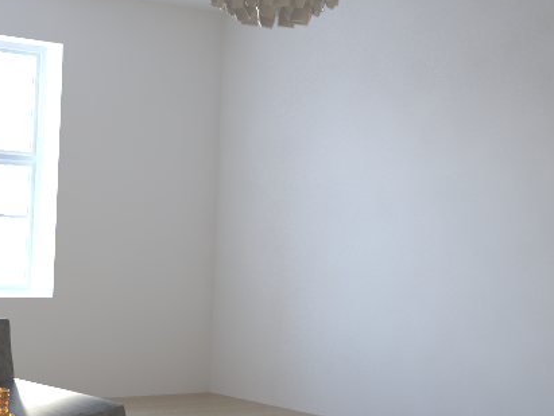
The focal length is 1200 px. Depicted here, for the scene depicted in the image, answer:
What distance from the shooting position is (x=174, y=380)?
8.57 metres

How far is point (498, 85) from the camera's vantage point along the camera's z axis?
6.95 m

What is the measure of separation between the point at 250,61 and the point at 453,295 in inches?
97.3

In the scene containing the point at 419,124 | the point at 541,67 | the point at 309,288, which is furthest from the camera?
the point at 309,288

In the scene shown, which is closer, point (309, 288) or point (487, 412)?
point (487, 412)

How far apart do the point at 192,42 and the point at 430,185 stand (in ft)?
7.57

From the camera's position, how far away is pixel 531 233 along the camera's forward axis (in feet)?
22.1

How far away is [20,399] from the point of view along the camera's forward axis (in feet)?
15.4

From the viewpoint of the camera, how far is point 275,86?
8379 mm

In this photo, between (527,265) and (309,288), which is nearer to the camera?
(527,265)

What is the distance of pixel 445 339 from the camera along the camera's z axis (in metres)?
7.15

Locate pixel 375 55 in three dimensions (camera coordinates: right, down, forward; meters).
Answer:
(0.61, -0.96, 7.67)

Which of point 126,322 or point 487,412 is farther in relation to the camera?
point 126,322

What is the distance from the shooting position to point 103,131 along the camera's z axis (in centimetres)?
815

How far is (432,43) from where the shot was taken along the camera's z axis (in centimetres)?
733

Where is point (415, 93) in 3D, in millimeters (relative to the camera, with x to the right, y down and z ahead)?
(833, -696, 7405)

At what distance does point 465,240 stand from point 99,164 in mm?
2573

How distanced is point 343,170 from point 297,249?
0.67m

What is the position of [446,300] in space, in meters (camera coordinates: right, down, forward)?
(0.98, 0.54, 7.15)

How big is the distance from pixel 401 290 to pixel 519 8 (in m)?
1.81

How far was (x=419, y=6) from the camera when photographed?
7.41 m

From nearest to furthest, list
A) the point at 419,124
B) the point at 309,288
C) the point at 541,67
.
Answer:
the point at 541,67 → the point at 419,124 → the point at 309,288

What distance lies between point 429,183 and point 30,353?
280 cm
